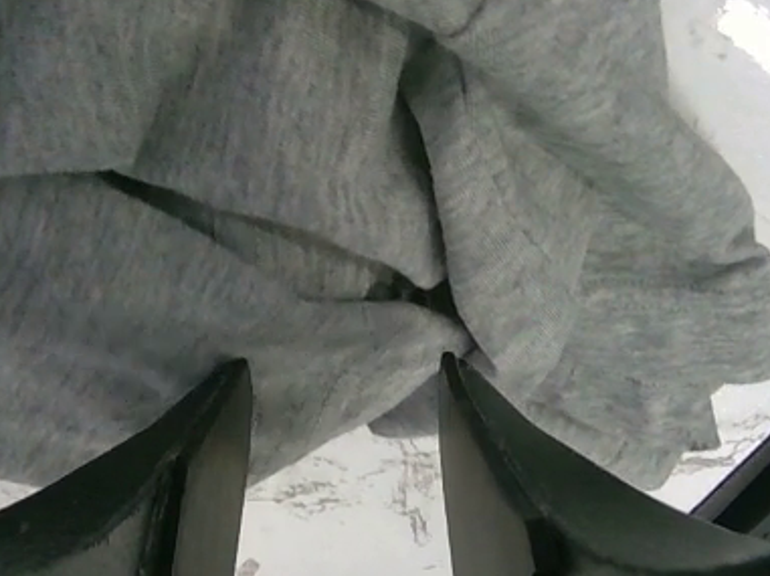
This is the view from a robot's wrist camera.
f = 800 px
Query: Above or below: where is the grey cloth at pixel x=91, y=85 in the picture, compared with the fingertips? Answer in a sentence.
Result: In the picture, the grey cloth at pixel x=91, y=85 is above the fingertips.
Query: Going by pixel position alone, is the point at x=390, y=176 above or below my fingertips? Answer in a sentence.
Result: The point at x=390, y=176 appears above the fingertips in the photo.
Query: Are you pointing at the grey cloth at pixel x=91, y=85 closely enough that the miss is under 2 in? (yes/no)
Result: no
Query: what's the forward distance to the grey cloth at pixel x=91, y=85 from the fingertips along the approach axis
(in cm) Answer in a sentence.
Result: The fingertips would draw even with the grey cloth at pixel x=91, y=85 after a forward move of 0.7 cm.
